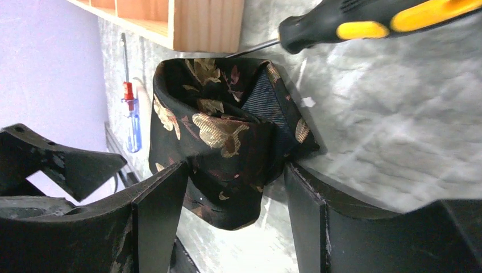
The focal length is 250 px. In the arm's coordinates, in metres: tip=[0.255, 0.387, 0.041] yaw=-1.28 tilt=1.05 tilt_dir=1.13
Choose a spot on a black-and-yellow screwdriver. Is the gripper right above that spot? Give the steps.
Black-and-yellow screwdriver: at (342, 20)
Going straight down, the gripper lands at: (235, 166)
Gap right in the picture ~ 0.058 m
Gap up in the picture ~ 0.074 m
Picture right, in the arm's axes = (cos(yaw), sin(yaw)) = (cos(-1.28), sin(-1.28)) = (0.287, -0.958)
Picture up, in the arm's axes = (-sin(yaw), cos(yaw)) = (0.958, 0.287)
Move = gap right * picture right + gap up * picture up = 0.058 * (0.287, -0.958) + 0.074 * (0.958, 0.287) = (0.088, -0.034) m
Goal = tip + move = (0.255, 0.387) + (0.088, -0.034) = (0.343, 0.353) m
Distance to move = sqrt(0.088**2 + (-0.034)**2) = 0.094 m
Lined up (within 0.02 m)? 0.094 >= 0.02, so no
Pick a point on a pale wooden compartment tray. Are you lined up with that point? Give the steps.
Pale wooden compartment tray: at (191, 25)
Going straight down, the gripper lands at: (235, 166)
Gap right in the picture ~ -0.027 m
Gap up in the picture ~ 0.081 m
Picture right, in the arm's axes = (cos(yaw), sin(yaw)) = (cos(-1.28), sin(-1.28)) = (0.287, -0.958)
Picture up, in the arm's axes = (-sin(yaw), cos(yaw)) = (0.958, 0.287)
Move = gap right * picture right + gap up * picture up = -0.027 * (0.287, -0.958) + 0.081 * (0.958, 0.287) = (0.070, 0.049) m
Goal = tip + move = (0.255, 0.387) + (0.070, 0.049) = (0.325, 0.436) m
Distance to move = sqrt(0.070**2 + 0.049**2) = 0.085 m
Lined up (within 0.02 m)? 0.085 >= 0.02, so no
